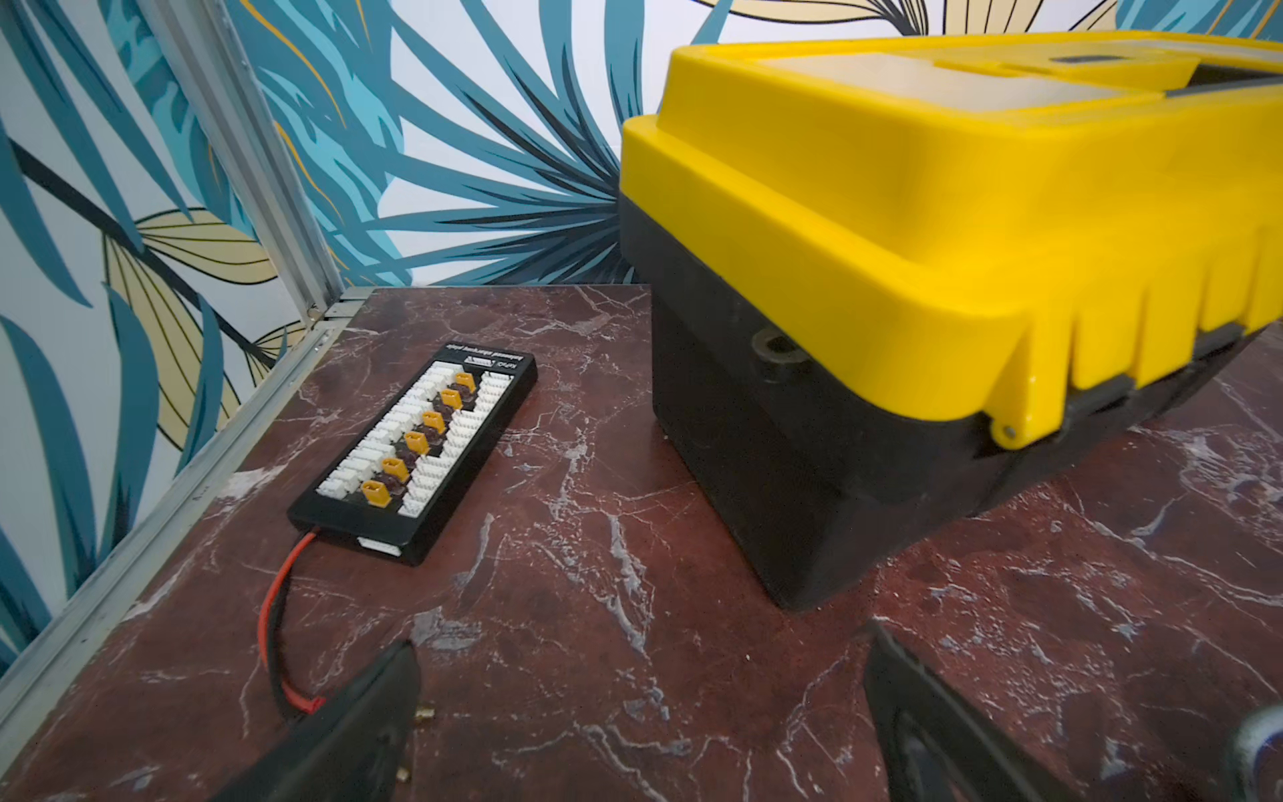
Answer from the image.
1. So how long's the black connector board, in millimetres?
144
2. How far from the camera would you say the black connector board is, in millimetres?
222
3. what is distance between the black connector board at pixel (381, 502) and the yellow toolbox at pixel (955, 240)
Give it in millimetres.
245
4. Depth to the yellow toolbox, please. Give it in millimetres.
91
